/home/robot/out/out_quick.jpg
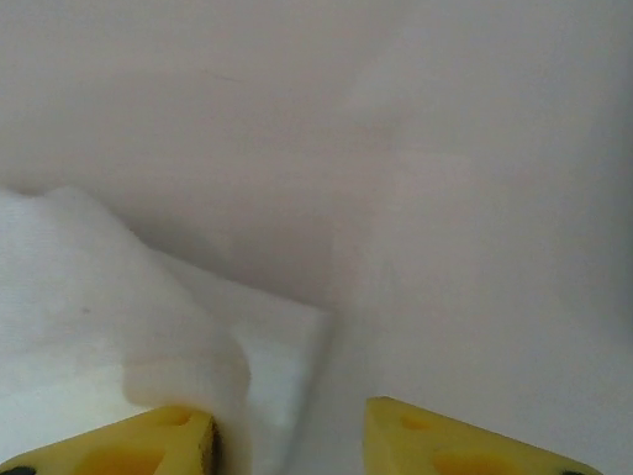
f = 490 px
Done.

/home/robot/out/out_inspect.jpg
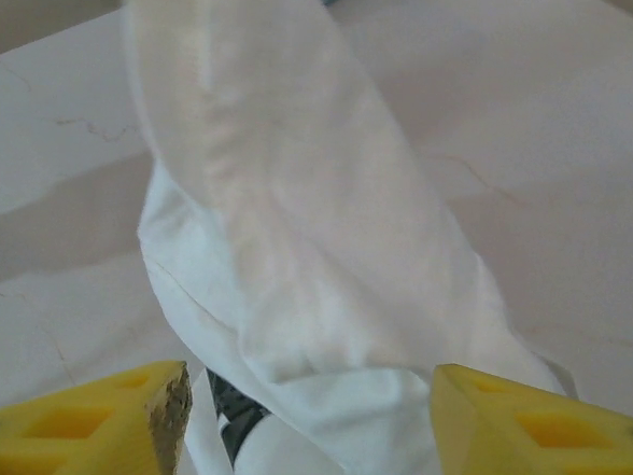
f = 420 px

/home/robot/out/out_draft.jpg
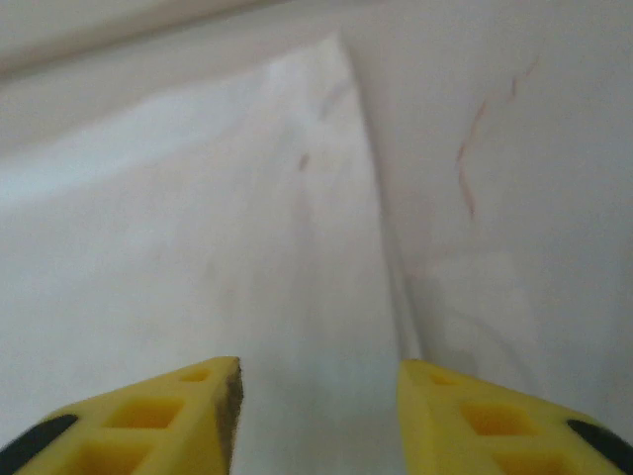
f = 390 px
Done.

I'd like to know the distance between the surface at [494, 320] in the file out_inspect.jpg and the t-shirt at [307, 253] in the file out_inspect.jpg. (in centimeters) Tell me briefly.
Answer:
7.4 cm
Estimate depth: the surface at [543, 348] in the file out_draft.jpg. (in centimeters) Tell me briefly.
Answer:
About 10.9 cm.
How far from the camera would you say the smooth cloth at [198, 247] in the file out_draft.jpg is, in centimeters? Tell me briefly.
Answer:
Looks like 13.5 cm.
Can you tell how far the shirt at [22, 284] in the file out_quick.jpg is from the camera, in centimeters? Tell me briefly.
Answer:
12.9 cm or so.
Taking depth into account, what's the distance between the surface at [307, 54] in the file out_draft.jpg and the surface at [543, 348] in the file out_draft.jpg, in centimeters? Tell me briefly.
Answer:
About 12.3 cm, straight-line.
